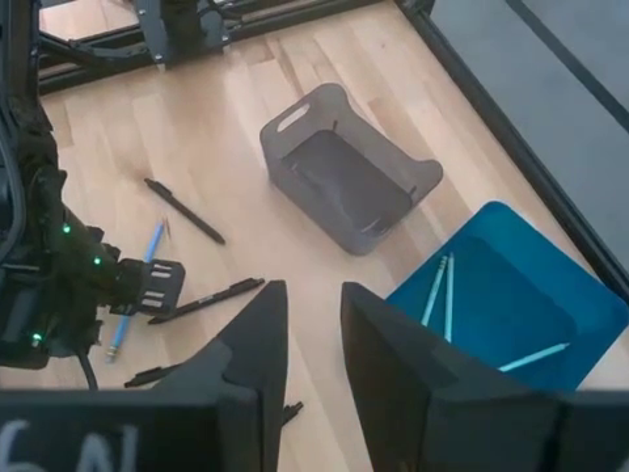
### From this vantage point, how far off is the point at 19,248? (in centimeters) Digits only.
26.5

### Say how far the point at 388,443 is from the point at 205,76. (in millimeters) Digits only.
666

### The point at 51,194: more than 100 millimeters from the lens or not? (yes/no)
Yes

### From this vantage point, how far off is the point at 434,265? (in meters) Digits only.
0.544

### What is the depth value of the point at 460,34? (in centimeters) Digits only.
202.0

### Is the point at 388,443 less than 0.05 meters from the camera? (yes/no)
No

